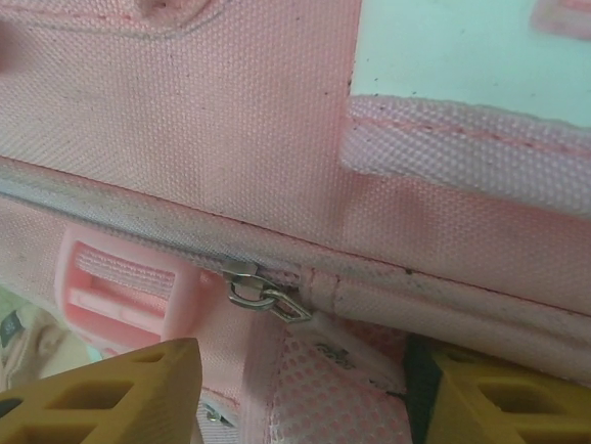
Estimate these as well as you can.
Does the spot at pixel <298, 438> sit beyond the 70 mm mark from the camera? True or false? true
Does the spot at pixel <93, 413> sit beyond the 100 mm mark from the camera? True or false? false
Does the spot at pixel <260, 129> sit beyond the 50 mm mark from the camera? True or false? true
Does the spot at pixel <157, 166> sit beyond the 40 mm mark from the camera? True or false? true
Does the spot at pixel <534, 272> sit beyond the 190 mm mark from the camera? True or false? false
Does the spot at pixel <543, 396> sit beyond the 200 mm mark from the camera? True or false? false
